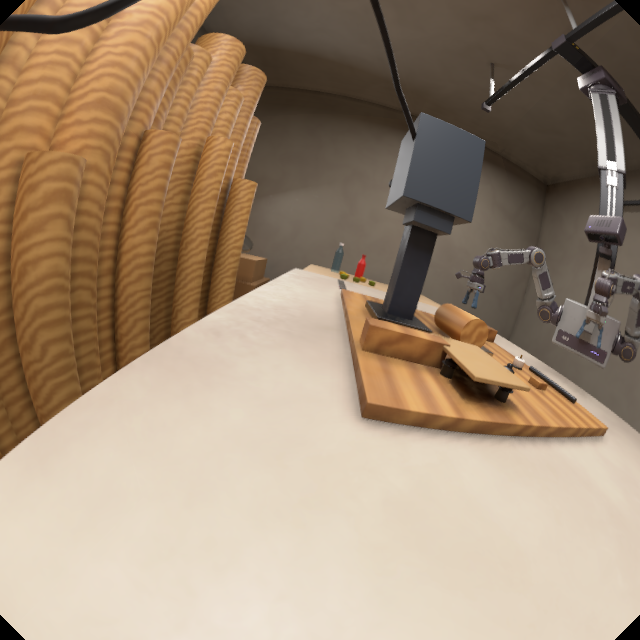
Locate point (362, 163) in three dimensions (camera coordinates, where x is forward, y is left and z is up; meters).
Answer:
(2.598, -0.484, 1.784)

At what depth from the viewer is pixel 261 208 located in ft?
9.15

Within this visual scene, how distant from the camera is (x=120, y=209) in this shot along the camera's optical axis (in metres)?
0.62

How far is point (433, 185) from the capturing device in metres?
0.55

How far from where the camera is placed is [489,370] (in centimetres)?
35.7

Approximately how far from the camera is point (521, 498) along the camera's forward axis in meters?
0.18

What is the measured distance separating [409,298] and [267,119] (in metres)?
3.08

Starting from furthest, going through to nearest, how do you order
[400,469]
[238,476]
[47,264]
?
1. [47,264]
2. [400,469]
3. [238,476]

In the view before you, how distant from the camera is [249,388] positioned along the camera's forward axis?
0.30 m

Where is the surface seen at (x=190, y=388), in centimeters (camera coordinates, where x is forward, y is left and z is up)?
(26.0, 14.4, -7.6)

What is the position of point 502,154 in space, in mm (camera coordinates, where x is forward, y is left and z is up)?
(2360, -2391, 2168)

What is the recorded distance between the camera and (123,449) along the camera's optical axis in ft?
0.49

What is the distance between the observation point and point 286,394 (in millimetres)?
306

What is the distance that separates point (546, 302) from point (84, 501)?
4.556 feet

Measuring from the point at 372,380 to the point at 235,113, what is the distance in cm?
155.3

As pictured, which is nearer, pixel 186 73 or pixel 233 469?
pixel 233 469

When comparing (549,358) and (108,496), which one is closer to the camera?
(108,496)

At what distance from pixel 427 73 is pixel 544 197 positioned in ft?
8.10

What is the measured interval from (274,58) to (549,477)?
11.209 feet

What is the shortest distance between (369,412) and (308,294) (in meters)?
0.69

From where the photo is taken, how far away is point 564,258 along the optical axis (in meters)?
2.15

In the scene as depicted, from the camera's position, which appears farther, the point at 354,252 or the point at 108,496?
the point at 354,252

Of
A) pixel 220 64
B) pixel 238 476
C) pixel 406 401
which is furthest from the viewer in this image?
pixel 220 64
